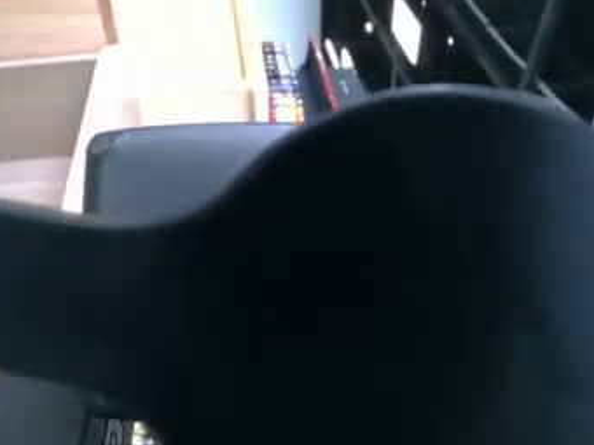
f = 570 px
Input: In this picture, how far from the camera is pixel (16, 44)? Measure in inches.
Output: The depth is 24.6 in.
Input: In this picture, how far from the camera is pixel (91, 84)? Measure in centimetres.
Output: Depth: 64.2 cm.
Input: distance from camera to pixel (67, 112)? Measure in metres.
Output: Roughly 0.677 m.
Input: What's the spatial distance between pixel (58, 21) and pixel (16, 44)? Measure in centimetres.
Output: 5.7 cm or so.
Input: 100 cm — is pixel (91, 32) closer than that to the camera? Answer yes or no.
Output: Yes
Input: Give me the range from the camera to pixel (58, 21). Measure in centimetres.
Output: It's 61.8 cm away.
